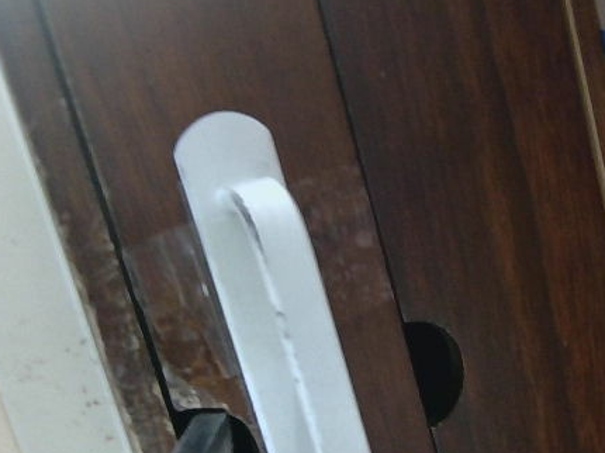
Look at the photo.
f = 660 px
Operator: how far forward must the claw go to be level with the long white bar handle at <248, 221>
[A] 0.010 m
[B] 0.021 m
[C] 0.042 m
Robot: [B] 0.021 m
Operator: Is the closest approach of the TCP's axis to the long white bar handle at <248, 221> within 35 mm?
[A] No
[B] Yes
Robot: [A] No
